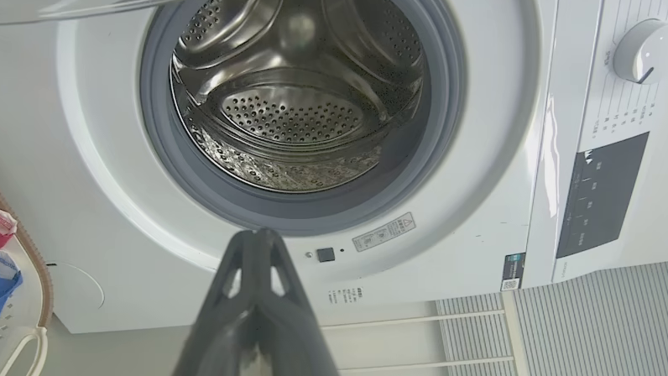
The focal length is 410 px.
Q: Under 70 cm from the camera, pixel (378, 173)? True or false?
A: True.
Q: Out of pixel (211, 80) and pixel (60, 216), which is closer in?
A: pixel (60, 216)
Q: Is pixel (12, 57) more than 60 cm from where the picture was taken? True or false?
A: False.
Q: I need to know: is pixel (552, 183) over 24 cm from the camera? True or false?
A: True.
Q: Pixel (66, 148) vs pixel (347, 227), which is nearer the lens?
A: pixel (66, 148)
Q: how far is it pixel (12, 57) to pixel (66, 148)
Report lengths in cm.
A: 10.7
